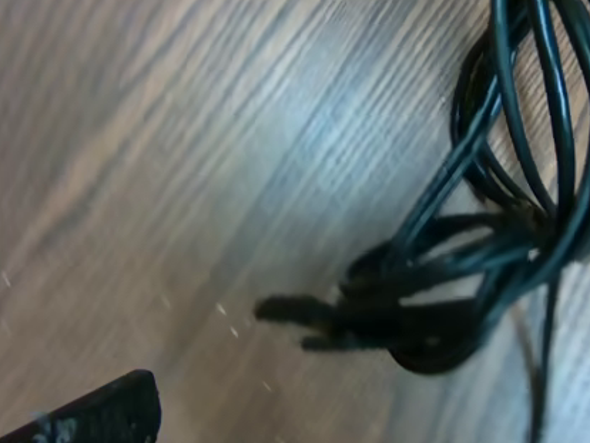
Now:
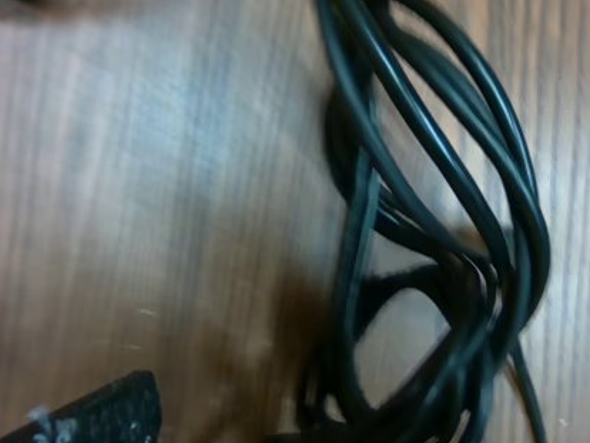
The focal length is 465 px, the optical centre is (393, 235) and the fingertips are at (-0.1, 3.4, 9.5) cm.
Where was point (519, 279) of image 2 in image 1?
[575, 207]
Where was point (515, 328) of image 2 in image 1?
[550, 262]
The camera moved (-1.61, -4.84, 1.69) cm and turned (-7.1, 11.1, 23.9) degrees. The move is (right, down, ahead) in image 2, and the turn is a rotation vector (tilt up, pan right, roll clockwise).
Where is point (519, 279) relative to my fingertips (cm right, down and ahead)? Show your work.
In image 1: (575, 207)
Lens distortion: small
Corrected for the turn = (575, 207) rotated by (7.1, -11.1, -23.9) degrees = (445, 101)
Parallax in y = 101 - 279 = -178 px
Pixels from centre = 101 - 235 = -134 px
Depth = (focal length * move down - pixels from centre * move ahead) / parallax = (465 * (-4.84) - (-134) * 1.69) / (-178) = (-2250.6 - (-226.46)) / (-178) = -2024.14 / (-178) = 11.4 cm
Right of the camera = (x - centre x) * depth / focal length = (519 - 393) * 11.4 / 465 = 3.1 cm
Down from the camera = (y - centre y) * depth / focal length = (279 - 235) * 11.4 / 465 = 1.1 cm
From the fingertips = (right, down, depth) - fingertips = (3.1, 1.1, 11.4) - (-0.1, 3.4, 9.5) = (3.2, -2.3, 1.9) cm
Would the fingertips close on that exact spot? no
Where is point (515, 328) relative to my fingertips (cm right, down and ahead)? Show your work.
In image 1: (550, 262)
Lens distortion: small
Corrected for the turn = (550, 262) rotated by (7.1, -11.1, -23.9) degrees = (444, 160)
Parallax in y = 160 - 328 = -168 px
Pixels from centre = 160 - 235 = -75 px
Depth = (focal length * move down - pixels from centre * move ahead) / parallax = (465 * (-4.84) - (-75) * 1.69) / (-168) = (-2250.6 - (-126.75)) / (-168) = -2123.85 / (-168) = 12.6 cm
Right of the camera = (x - centre x) * depth / focal length = (515 - 393) * 12.6 / 465 = 3.3 cm
Down from the camera = (y - centre y) * depth / focal length = (328 - 235) * 12.6 / 465 = 2.5 cm
From the fingertips = (right, down, depth) - fingertips = (3.3, 2.5, 12.6) - (-0.1, 3.4, 9.5) = (3.4, -0.9, 3.1) cm
Would the fingertips close on that exact spot? no
